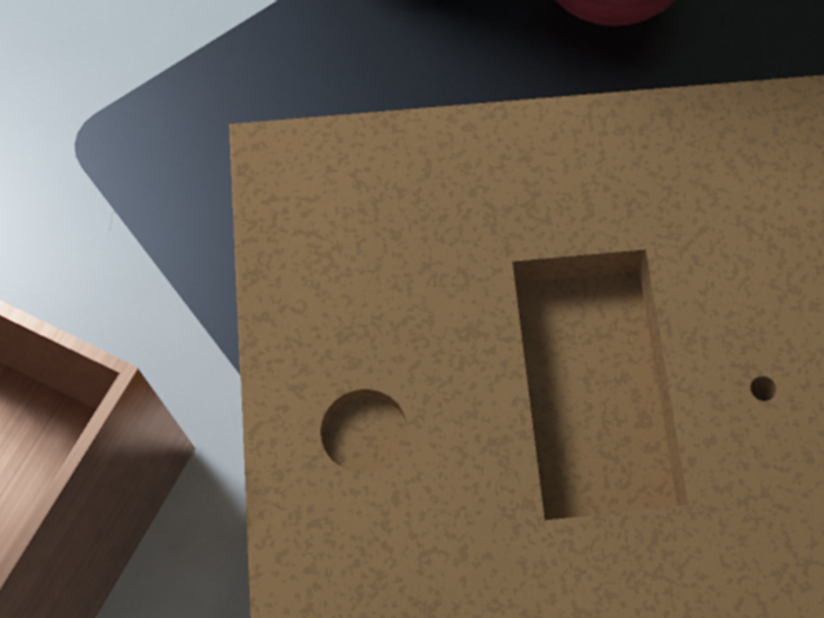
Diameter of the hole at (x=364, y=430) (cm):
2
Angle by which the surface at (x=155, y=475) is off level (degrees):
90
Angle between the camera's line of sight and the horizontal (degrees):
68
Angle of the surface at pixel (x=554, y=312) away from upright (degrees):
90
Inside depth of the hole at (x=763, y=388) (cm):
1
